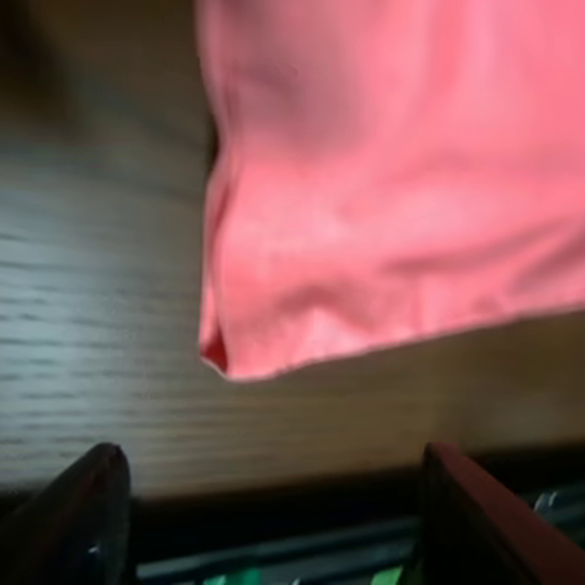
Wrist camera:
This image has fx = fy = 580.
Is the pink cloth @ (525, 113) beyond where the jaws end up after a 30 cm advance along their pointing direction? (Y/N)
=> N
pointing at the pink cloth: required horizontal and vertical move
No need to be exact.
=> Right: 9 cm and up: 3 cm
